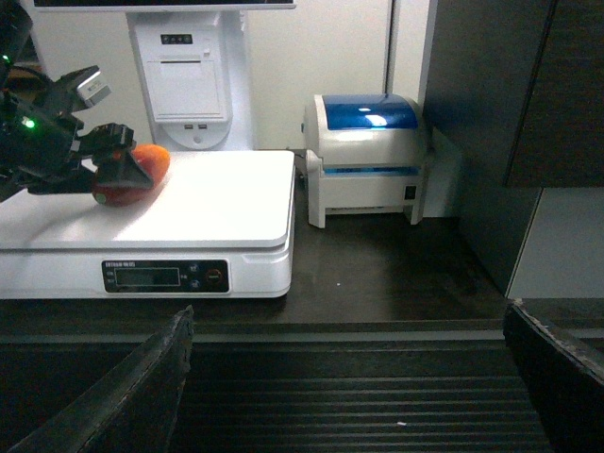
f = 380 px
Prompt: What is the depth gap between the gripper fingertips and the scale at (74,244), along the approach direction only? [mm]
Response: That'd be 241 mm.

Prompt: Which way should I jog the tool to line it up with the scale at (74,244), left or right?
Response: Left, as far as I can tell.

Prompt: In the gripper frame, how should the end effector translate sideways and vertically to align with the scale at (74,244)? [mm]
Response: Move the gripper 246 mm to the left and 128 mm down.

